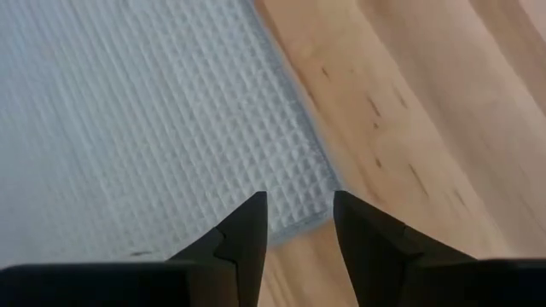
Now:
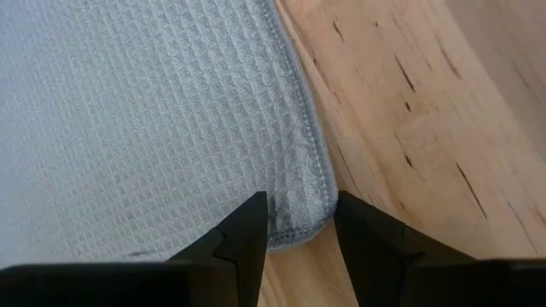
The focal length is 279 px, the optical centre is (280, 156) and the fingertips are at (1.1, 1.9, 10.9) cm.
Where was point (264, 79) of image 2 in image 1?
[270, 106]
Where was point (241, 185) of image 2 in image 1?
[249, 190]
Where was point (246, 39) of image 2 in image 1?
[254, 74]
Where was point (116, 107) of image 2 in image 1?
[115, 128]
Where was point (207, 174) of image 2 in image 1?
[215, 184]
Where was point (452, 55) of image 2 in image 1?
[400, 91]
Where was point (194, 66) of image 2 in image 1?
[205, 92]
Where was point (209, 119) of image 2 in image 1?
[218, 137]
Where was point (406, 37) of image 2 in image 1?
[372, 80]
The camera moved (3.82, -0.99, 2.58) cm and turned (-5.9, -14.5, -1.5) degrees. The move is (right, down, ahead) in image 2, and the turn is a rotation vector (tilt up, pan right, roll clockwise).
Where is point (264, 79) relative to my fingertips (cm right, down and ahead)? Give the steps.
In image 1: (270, 106)
Lens distortion: small
Without the rotation = (270, 106) rotated by (5.9, 14.5, 1.5) degrees = (344, 75)
Disparity in x = 344 - 264 = 80 px
Pixels from centre = 344 - 280 = 64 px
Depth = (focal length × move right - pixels from centre × move ahead) / disparity = (279 × 3.82 - 64 × 2.58) / 80 = (1065.78 - 165.12) / 80 = 900.66 / 80 = 11.3 cm
Right of the camera = (x - centre x) × depth / focal length = (264 - 280) × 11.3 / 279 = -0.6 cm
Down from the camera = (y - centre y) × depth / focal length = (79 - 156) × 11.3 / 279 = -3.1 cm
Offset = (right, down, depth) - fingertips = (-0.6, -3.1, 11.3) - (1.1, 1.9, 10.9) = (-1.7, -5.0, 0.4) cm
Between the fingers? no
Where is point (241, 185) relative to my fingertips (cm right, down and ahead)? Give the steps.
In image 1: (249, 190)
Lens distortion: small
Without the rotation = (249, 190) rotated by (5.9, 14.5, 1.5) degrees = (320, 161)
Disparity in x = 320 - 241 = 79 px
Pixels from centre = 320 - 280 = 40 px
Depth = (focal length × move right - pixels from centre × move ahead) / disparity = (279 × 3.82 - 40 × 2.58) / 79 = (1065.78 - 103.2) / 79 = 962.58 / 79 = 12.2 cm
Right of the camera = (x - centre x) × depth / focal length = (241 - 280) × 12.2 / 279 = -1.7 cm
Down from the camera = (y - centre y) × depth / focal length = (185 - 156) × 12.2 / 279 = 1.3 cm
Offset = (right, down, depth) - fingertips = (-1.7, 1.3, 12.2) - (1.1, 1.9, 10.9) = (-2.8, -0.6, 1.3) cm
Between the fingers? maybe
